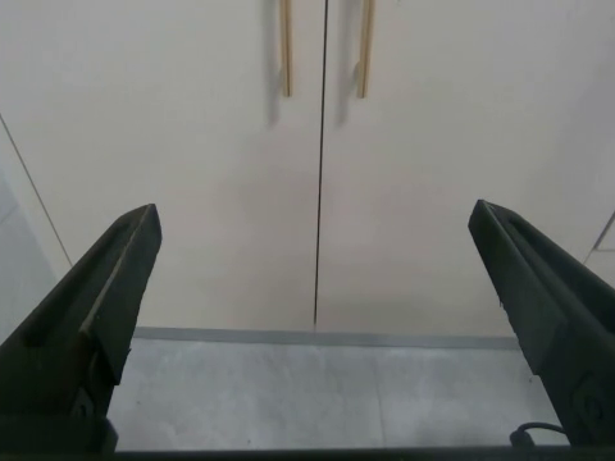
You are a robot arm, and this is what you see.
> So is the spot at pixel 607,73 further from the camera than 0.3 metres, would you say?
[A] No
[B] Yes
[B]
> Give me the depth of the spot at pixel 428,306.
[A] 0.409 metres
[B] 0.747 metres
[B]
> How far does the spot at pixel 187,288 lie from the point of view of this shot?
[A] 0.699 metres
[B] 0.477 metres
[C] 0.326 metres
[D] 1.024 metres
[A]
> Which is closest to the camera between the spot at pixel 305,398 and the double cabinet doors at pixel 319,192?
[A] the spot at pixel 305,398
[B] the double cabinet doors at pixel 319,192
[B]
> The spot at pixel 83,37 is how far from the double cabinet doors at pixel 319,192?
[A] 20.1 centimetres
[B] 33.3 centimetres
[B]
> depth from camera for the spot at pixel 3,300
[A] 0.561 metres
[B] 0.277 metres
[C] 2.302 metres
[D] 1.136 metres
[A]
